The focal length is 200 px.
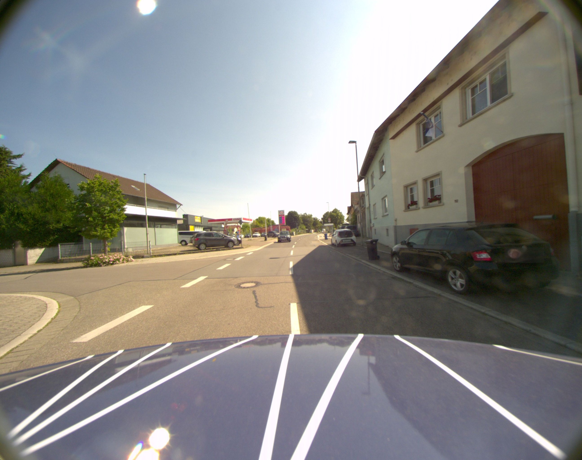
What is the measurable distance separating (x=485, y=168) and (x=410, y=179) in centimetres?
357

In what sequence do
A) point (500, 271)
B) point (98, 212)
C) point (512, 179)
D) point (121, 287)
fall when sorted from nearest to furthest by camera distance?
point (500, 271) → point (512, 179) → point (121, 287) → point (98, 212)

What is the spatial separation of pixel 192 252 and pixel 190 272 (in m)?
9.71

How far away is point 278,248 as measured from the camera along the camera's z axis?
19.3 meters

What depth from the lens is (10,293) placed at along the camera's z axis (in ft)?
23.1

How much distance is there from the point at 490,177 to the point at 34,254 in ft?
96.7

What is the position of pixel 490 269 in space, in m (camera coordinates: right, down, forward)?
(3.73, 0.70, 3.85)

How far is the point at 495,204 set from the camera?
6.73m

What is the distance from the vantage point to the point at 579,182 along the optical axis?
15.3 feet

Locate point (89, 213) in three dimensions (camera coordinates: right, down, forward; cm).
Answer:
(-1261, -115, 1269)

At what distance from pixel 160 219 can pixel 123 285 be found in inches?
760

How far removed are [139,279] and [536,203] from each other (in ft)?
44.1

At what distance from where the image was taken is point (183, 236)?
27.6 meters

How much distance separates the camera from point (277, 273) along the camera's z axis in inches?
329

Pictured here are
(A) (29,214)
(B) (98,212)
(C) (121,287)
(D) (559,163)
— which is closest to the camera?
(D) (559,163)

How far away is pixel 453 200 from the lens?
8010 mm

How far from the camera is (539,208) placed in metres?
5.62

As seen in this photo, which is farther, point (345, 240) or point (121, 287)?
point (345, 240)

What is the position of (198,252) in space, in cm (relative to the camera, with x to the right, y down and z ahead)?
(-810, 175, 1771)

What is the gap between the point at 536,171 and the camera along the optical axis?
562 centimetres

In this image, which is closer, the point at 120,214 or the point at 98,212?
the point at 98,212

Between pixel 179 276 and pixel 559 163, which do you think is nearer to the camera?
pixel 559 163

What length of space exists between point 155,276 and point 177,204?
2718 cm
